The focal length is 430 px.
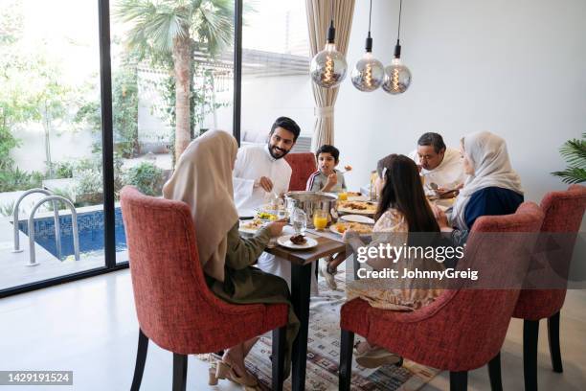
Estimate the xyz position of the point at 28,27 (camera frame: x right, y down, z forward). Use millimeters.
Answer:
(-1739, -1104, 2811)

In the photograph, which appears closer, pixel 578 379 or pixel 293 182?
pixel 578 379

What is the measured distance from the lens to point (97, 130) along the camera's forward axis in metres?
3.18

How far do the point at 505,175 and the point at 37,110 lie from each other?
2.97 metres

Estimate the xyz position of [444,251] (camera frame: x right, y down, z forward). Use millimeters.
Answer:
(666, 246, 1877)

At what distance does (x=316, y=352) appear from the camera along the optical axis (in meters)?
2.34

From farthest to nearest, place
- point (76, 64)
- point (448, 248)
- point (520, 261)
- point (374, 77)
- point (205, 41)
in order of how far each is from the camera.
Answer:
point (205, 41) → point (76, 64) → point (374, 77) → point (448, 248) → point (520, 261)

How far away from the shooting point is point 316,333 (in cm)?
252

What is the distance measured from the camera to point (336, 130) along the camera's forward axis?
5.04 metres

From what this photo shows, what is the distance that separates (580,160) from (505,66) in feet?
3.34

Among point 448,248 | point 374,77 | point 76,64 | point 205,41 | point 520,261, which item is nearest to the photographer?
point 520,261

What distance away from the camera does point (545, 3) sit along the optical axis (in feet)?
11.4

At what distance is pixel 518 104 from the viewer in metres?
3.69

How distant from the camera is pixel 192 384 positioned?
2.03m

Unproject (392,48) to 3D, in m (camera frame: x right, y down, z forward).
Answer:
(1.03, -1.52, 4.43)

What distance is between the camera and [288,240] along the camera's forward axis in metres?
1.86

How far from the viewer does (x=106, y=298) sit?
290 cm

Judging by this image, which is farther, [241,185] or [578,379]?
[241,185]

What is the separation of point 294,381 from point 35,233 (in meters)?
2.30

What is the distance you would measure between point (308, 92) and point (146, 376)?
3.58 m

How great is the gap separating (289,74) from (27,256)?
3.06 meters

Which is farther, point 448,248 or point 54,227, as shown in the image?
point 54,227

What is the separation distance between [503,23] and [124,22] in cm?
312
